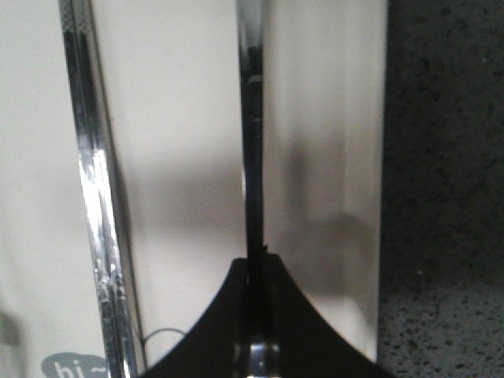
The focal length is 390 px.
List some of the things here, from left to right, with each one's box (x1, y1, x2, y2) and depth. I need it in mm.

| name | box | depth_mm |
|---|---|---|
| white tray | [0, 0, 386, 378] | 122 |
| silver metal chopstick | [59, 0, 145, 378] | 139 |

